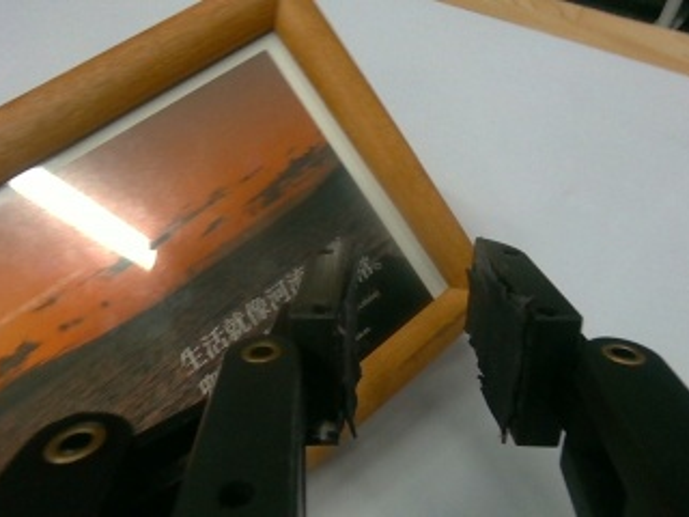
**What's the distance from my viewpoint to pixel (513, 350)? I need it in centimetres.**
7.6cm

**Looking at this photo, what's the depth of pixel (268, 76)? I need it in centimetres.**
16.0cm

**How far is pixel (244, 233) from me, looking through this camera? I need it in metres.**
0.145m

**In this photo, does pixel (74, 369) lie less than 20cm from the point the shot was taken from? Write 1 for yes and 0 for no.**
1

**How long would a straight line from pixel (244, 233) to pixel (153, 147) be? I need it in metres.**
0.038m

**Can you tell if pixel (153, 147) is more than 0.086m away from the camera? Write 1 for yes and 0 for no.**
1

